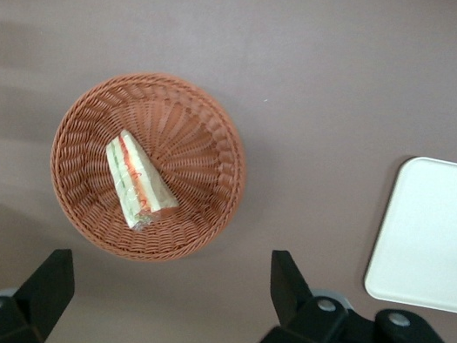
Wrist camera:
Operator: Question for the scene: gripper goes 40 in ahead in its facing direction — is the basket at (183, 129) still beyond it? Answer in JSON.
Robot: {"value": false}
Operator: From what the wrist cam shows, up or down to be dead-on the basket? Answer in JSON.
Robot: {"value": "up"}
